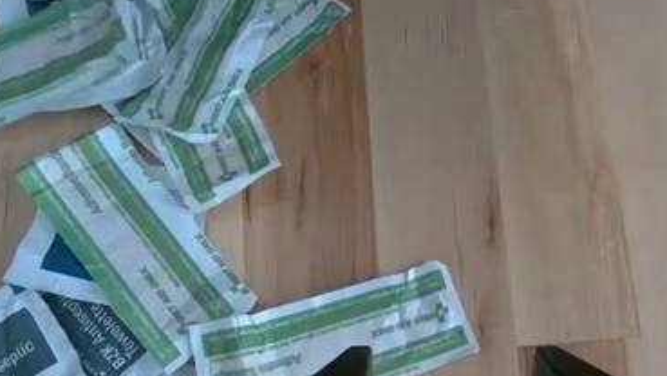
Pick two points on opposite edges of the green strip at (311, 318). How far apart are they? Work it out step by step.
True size: about 8.0 cm
Edge pixels: (205, 348), (445, 282)
Size in the image = sqrt((445 - 205)^2 + (348 - 282)^2) = 249 px
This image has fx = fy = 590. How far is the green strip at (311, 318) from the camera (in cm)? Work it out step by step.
Distance from the camera = focal length * true size / size in the image = 590 * 8.0 / 249 = 19.0 cm
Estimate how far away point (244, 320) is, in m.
0.18
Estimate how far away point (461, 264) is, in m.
0.20
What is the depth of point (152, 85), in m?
0.20
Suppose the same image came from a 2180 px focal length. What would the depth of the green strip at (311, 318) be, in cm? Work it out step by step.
Distance from the camera = focal length * true size / size in the image = 2180 * 8.0 / 249 = 70.0 cm
